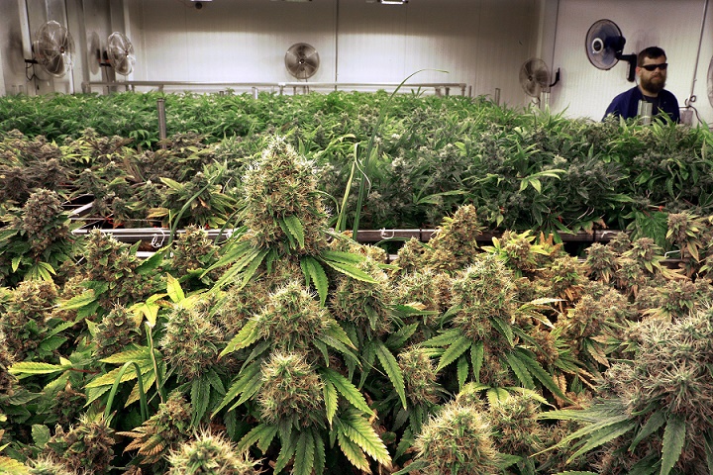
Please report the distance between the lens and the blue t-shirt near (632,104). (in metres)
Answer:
4.05 m
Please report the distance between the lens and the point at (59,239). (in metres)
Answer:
1.89 m
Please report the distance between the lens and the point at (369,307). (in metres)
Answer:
1.52 m
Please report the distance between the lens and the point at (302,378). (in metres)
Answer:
1.46 m
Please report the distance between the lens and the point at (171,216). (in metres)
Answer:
2.09 m
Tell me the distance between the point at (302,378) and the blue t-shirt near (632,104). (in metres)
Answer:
3.30 m
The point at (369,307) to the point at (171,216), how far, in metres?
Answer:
0.85 m
